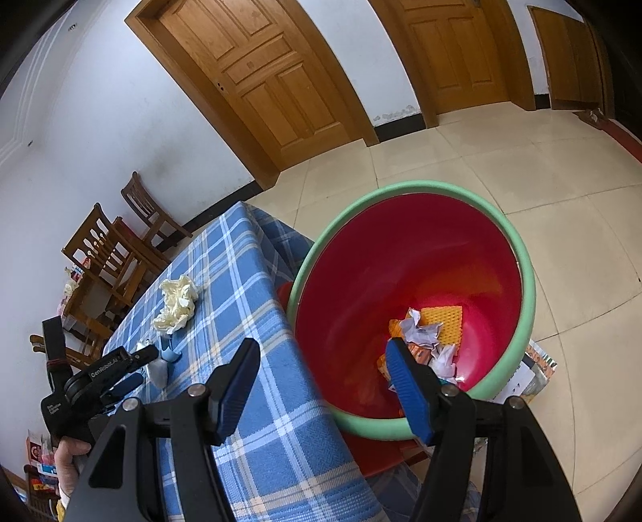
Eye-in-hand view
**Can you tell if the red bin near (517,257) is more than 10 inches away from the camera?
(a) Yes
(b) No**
b

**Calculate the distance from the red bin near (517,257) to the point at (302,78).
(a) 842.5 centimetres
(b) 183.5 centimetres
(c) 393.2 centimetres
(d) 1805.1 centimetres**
b

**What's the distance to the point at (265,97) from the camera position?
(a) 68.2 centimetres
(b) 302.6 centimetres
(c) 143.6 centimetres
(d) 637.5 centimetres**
c

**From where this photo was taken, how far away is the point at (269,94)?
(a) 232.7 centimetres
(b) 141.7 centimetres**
b

